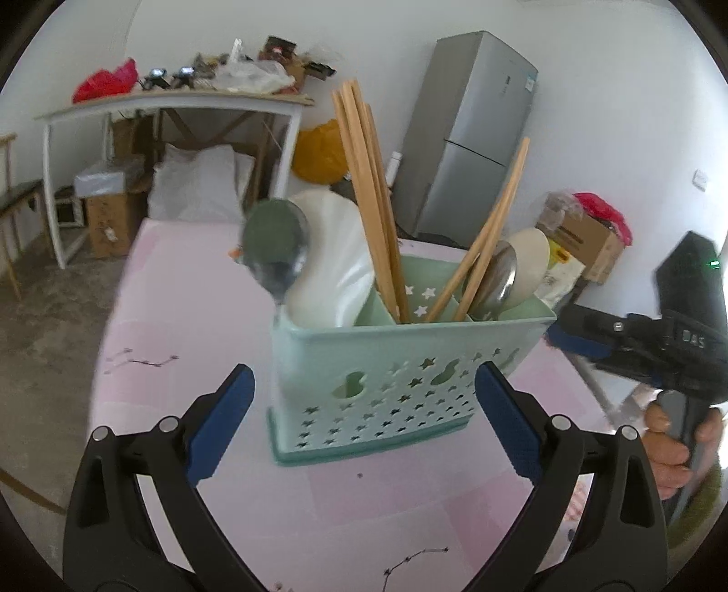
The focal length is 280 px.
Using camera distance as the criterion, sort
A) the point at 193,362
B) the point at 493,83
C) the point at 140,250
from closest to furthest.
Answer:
the point at 193,362, the point at 140,250, the point at 493,83

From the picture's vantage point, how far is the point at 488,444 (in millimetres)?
218

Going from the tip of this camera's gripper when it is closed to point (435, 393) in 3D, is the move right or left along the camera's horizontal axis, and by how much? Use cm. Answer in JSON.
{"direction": "right", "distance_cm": 4.4}

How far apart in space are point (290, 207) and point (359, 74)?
2138 mm

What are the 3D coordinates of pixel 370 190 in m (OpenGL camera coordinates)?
(0.002, 0.047, -0.128)

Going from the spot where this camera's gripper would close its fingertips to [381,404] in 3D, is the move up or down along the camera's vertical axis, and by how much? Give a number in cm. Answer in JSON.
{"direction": "down", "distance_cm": 3.0}

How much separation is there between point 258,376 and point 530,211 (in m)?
1.563

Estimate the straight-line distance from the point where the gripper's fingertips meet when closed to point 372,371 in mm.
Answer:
7

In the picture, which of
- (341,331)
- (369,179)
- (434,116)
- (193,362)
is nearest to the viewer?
(341,331)

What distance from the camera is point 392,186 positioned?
2.120 meters

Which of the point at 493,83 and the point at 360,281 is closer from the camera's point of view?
the point at 360,281

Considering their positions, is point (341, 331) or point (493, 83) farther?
point (493, 83)

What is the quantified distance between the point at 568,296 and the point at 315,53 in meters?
2.190

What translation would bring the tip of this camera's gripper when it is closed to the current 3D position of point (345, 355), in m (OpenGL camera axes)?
(-0.008, 0.008, 0.019)

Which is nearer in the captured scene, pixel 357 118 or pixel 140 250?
pixel 357 118

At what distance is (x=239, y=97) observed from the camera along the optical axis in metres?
0.619

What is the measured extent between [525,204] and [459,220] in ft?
1.706

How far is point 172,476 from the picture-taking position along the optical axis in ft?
0.143

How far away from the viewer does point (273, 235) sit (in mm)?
125

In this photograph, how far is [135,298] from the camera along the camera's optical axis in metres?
0.232

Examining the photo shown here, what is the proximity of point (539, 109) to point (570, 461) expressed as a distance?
231.8cm

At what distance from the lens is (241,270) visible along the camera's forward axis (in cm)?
33.2

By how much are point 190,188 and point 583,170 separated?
223.0cm

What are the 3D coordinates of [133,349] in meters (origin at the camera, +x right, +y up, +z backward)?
(-0.213, -0.054, -0.186)

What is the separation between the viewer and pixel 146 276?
10.45 inches

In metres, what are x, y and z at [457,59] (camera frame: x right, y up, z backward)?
(0.624, 1.571, -1.350)

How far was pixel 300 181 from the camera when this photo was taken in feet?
5.164
